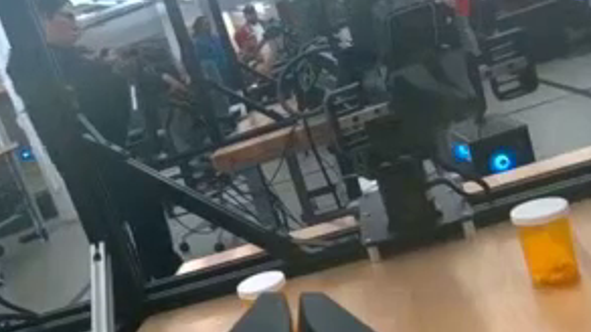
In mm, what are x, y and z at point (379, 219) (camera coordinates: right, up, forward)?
(92, -61, 738)

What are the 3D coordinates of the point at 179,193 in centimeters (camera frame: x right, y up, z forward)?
(-13.7, -3.2, 74.7)

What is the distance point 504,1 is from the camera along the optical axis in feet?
14.425

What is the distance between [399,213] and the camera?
28.37 inches

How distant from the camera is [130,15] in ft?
12.764

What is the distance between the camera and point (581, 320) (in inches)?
19.04

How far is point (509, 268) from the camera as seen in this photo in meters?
0.608

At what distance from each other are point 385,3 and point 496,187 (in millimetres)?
267

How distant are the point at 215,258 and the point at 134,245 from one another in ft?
0.358

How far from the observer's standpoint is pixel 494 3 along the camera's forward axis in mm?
4404

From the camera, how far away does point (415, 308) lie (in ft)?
1.905

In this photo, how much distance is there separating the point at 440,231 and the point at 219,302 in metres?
0.260

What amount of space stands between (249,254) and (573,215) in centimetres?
35.7

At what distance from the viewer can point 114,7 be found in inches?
152.21

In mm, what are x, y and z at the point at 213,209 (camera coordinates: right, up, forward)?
(-96, -51, 746)

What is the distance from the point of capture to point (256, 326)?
8.6cm
